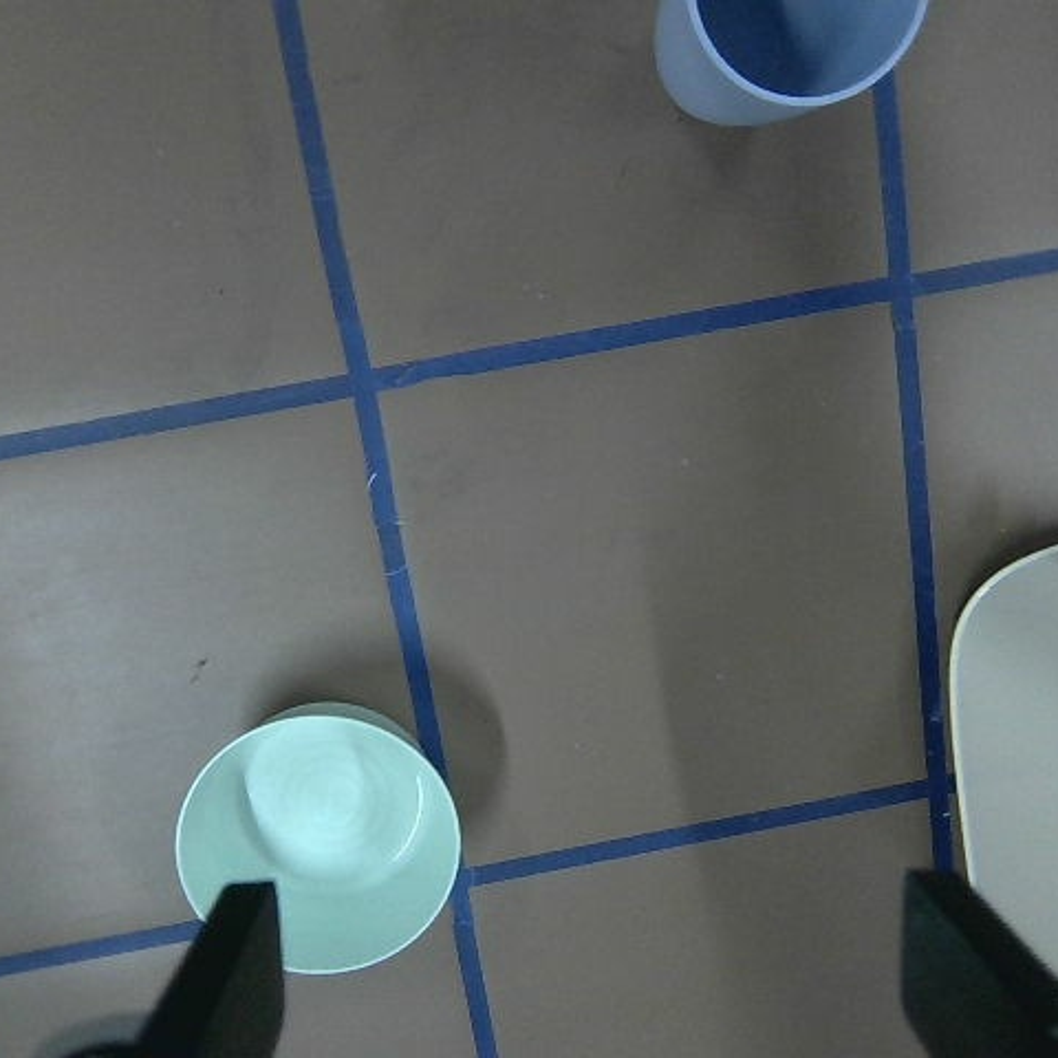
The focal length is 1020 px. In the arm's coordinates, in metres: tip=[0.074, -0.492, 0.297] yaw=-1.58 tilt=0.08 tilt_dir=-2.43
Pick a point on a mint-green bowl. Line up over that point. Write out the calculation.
Mint-green bowl: pixel (325, 803)
Going straight down, the gripper lands at: (503, 559)
Gap right in the picture ≈ -0.084 m
Gap up in the picture ≈ -0.114 m
Picture right, in the arm's axes = (cos(yaw), sin(yaw)) = (cos(-1.58), sin(-1.58)) = (-0.009, -1.000)
Picture up, in the arm's axes = (-sin(yaw), cos(yaw)) = (1.000, -0.009)
Move = gap right × picture right + gap up × picture up = -0.084 × (-0.009, -1.000) + (-0.114) × (1.000, -0.009) = (-0.113, 0.085) m
Goal = tip + move = (0.074, -0.492) + (-0.113, 0.085) = (-0.039, -0.407) m
Distance to move = √((-0.113)² + 0.085²) = 0.141 m
Lined up to begin with (within 0.02 m)? 0.141 ≥ 0.02, so no
